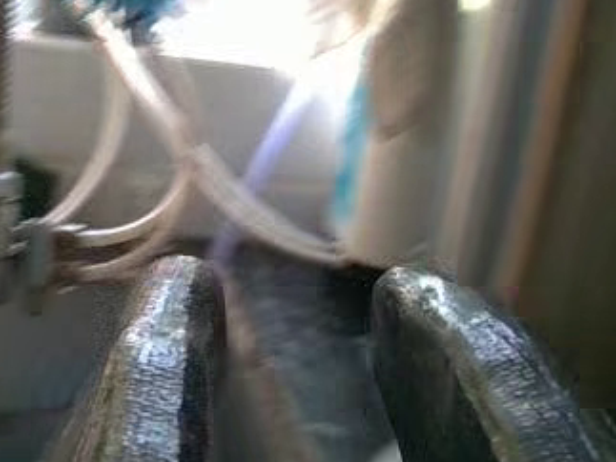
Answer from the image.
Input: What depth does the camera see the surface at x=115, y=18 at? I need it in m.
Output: 0.325 m
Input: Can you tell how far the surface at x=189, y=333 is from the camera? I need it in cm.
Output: 7.6 cm
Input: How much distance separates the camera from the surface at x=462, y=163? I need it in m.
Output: 0.323 m
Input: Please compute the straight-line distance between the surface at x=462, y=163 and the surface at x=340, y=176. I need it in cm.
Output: 14.9 cm
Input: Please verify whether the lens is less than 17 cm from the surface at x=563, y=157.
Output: no
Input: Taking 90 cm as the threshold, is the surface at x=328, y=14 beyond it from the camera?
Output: no
